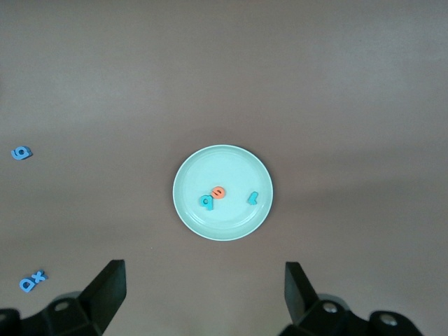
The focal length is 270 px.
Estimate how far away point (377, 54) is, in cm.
50.6
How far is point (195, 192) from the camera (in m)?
0.558
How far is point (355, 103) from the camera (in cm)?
52.4
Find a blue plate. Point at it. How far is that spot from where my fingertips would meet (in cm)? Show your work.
Where the fingertips would meet: at (207, 267), depth ≈ 16.4 cm
Blue plate: at (229, 167), depth ≈ 54.7 cm
Ahead = object depth - fingertip depth = 54.7 - 16.4 = 38.3 cm
Right of the fingertips ≈ 1.8 cm
Down from the fingertips ≈ -6.3 cm
Straight-line distance = sqrt(ahead^2 + right^2 + down^2) = sqrt(38.3^2 + 1.8^2 + (-6.3)^2) = 38.9 cm
